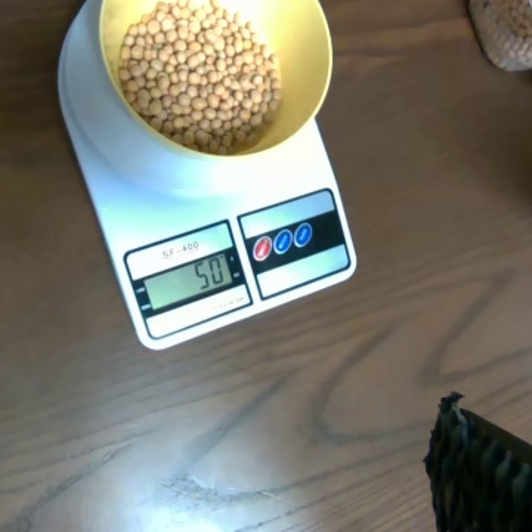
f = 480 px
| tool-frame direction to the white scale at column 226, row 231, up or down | Down. |
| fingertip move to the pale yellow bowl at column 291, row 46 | Right 4.7 centimeters, up 6.5 centimeters, forward 22.9 centimeters. |
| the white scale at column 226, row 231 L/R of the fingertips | Right. |
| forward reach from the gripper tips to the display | 18.9 centimeters. |
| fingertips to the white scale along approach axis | 20.3 centimeters. |
